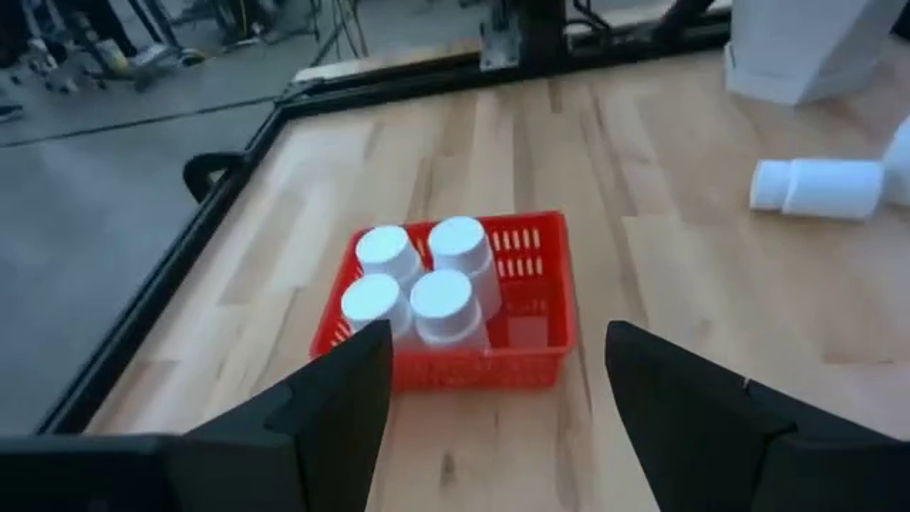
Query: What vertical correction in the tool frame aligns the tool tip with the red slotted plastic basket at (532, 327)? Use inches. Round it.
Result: down by 4
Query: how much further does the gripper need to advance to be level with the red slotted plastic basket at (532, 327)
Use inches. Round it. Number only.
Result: 7
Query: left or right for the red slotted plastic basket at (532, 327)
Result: right
